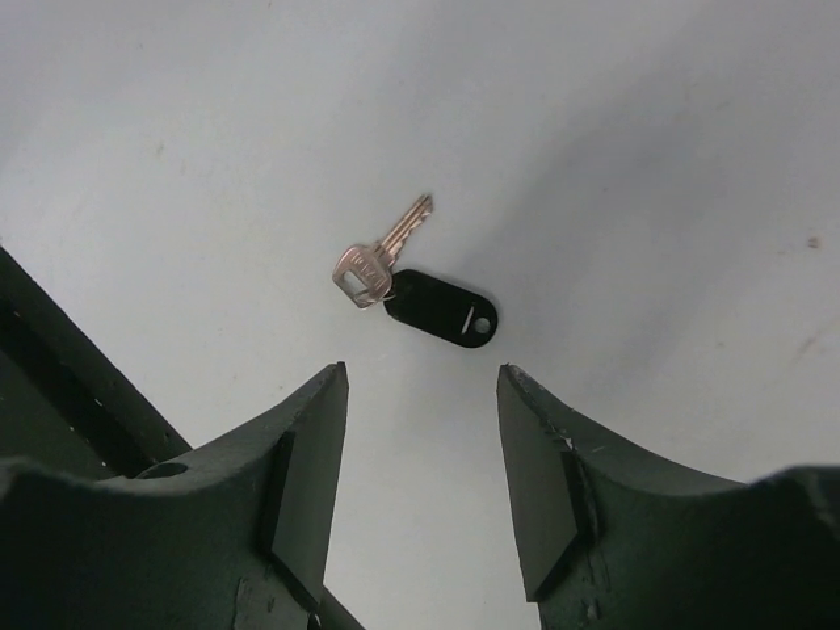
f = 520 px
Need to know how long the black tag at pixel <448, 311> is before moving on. 46 millimeters.
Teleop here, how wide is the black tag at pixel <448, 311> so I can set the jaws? 22 millimeters.
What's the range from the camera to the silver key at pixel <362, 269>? 217 millimeters.
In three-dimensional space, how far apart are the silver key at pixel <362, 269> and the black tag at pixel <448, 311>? 41 millimeters.
